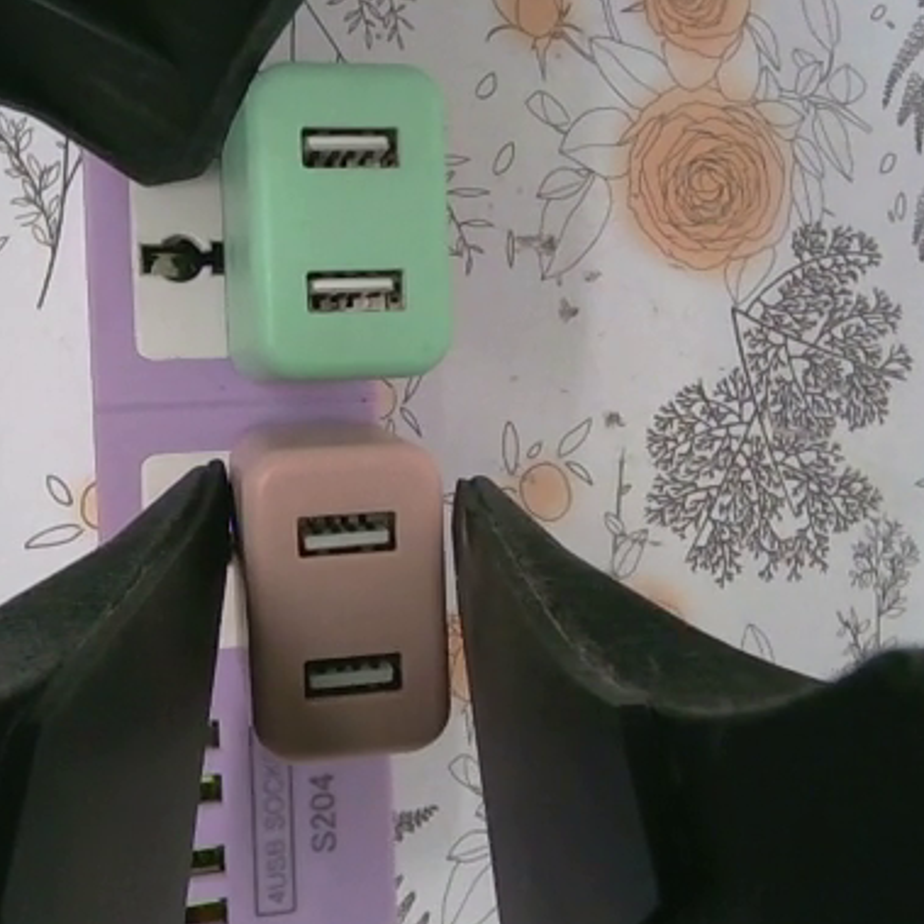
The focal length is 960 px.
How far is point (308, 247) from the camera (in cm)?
11.9
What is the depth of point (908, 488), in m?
0.224
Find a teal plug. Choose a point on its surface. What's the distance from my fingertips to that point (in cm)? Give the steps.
Where the fingertips would meet: at (339, 495), depth ≈ 14.9 cm
Teal plug: at (332, 162), depth ≈ 12.1 cm
Forward = object depth - fingertip depth = 12.1 - 14.9 = -2.8 cm
Right of the fingertips ≈ -0.1 cm
Down from the fingertips ≈ -4.5 cm
Distance = sqrt(forward^2 + right^2 + down^2) = sqrt((-2.8)^2 + (-0.1)^2 + (-4.5)^2) = 5.3 cm
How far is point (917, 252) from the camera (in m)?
0.223
